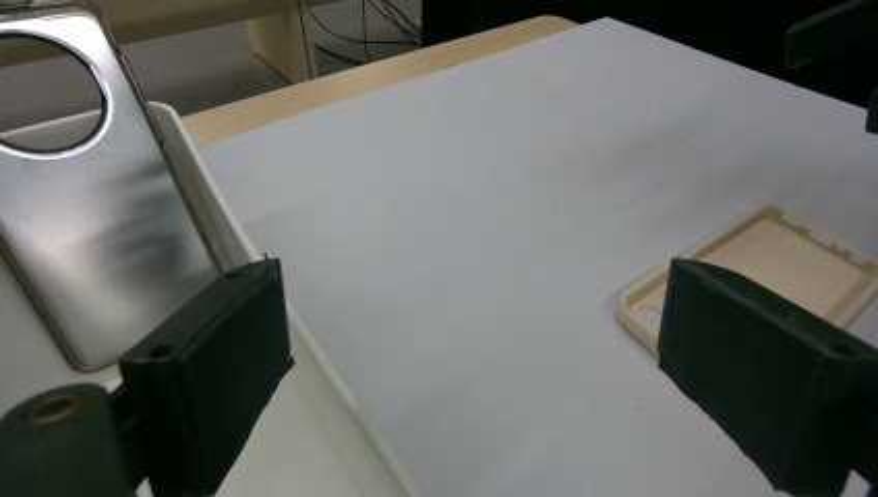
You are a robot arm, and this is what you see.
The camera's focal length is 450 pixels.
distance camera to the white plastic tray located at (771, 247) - 30.4 cm
